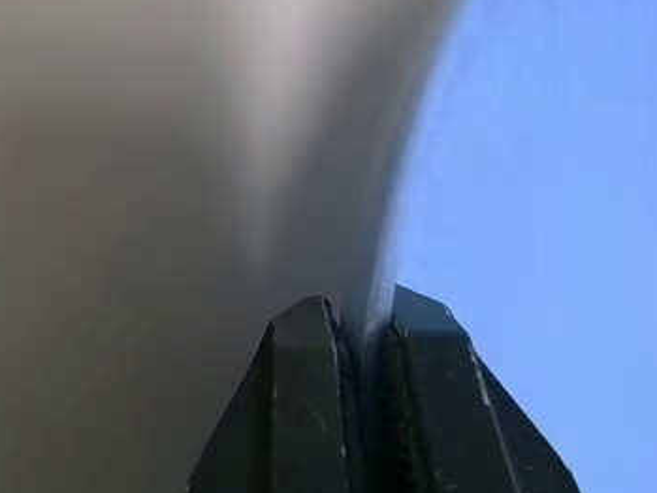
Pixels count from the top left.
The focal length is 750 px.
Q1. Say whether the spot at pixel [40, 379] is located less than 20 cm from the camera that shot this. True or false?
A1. True.

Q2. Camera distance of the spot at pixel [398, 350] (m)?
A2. Estimated at 0.079 m.

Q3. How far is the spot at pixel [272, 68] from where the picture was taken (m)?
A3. The camera is 0.125 m from the spot at pixel [272, 68].

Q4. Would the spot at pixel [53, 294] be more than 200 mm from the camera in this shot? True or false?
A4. False.

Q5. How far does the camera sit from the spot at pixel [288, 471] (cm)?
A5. It's 6.4 cm away.

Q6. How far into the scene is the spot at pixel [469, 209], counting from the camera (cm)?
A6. Roughly 12.6 cm.

